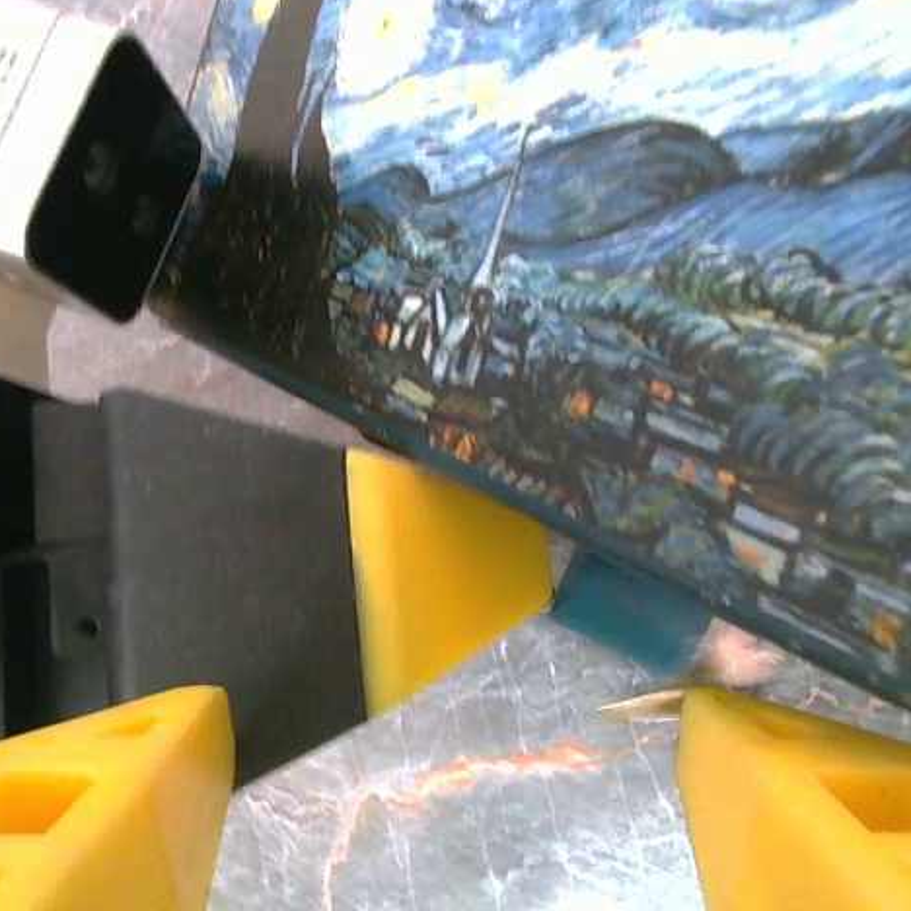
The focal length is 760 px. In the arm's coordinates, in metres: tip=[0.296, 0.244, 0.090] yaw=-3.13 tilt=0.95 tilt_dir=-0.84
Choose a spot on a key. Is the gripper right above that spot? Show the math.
Key: at (651, 703)
Spot straight below the gripper: (712, 676)
Offset right in the picture ≈ -0.014 m
Offset up in the picture ≈ -0.006 m
Picture right, in the arm's axes = (cos(yaw), sin(yaw)) = (cos(-3.13), sin(-3.13)) = (-1.000, -0.012)
Picture up, in the arm's axes = (-sin(yaw), cos(yaw)) = (0.012, -1.000)
Move = offset right · picture right + offset up · picture up = -0.014 · (-1.000, -0.012) + (-0.006) · (0.012, -1.000) = (0.014, 0.006) m
Target = tip + move = (0.296, 0.244) + (0.014, 0.006) = (0.310, 0.250) m
Length of the move = √(0.014² + 0.006²) = 0.015 m
Lined up (within 0.02 m)? 0.015 < 0.02, so yes
